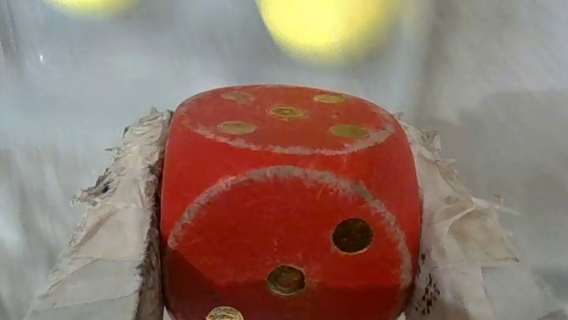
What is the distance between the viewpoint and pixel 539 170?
30.3 cm

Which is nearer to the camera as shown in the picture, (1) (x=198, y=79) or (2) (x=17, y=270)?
(1) (x=198, y=79)

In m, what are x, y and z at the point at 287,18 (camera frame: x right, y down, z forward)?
(0.001, -0.068, 0.230)

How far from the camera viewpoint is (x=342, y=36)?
23.2cm

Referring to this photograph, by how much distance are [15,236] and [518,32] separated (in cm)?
40.7

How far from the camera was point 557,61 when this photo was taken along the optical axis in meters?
0.273

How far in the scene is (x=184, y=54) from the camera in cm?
30.1

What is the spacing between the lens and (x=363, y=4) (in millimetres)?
222

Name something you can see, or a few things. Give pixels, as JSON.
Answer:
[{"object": "red die", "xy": [289, 222]}]

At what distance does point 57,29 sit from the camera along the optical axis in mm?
304

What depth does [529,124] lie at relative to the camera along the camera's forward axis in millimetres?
291

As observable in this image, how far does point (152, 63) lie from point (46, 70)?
0.268ft

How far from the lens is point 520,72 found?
27.9cm

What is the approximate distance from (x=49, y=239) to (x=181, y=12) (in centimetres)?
23.6

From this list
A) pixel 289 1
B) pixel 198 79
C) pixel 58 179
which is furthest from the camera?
pixel 58 179

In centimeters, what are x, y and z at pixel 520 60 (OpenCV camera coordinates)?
(12.9, -5.5, 27.6)

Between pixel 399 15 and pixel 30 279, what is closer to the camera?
pixel 399 15
